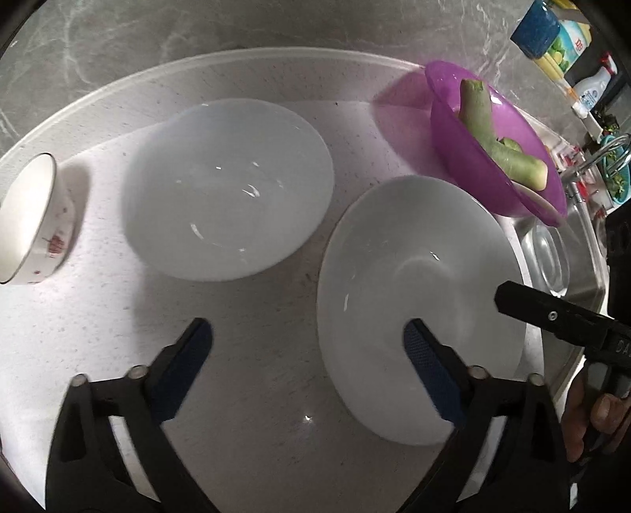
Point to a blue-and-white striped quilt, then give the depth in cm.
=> not in the image
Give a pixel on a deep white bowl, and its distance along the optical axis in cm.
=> (230, 189), 16 centimetres
